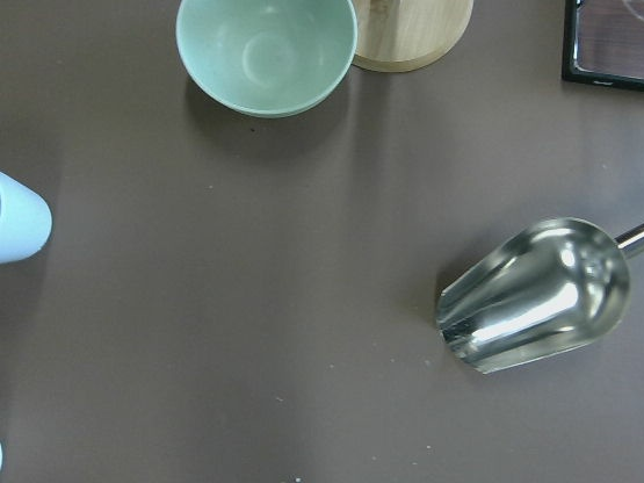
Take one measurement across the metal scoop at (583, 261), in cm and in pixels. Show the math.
True size ~ 8.9 cm
Endpoints: (557, 218), (620, 320)
Apparent size = sqrt((620 - 557)**2 + (320 - 218)**2) = 120 px
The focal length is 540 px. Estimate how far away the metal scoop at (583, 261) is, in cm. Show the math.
Distance from the camera = focal length * true size / apparent size = 540 * 8.9 / 120 = 40.0 cm
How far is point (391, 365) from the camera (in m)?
0.424
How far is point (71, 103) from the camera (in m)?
0.441
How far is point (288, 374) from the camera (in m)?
0.417
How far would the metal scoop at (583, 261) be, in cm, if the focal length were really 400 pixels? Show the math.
Distance from the camera = focal length * true size / apparent size = 400 * 8.9 / 120 = 29.7 cm
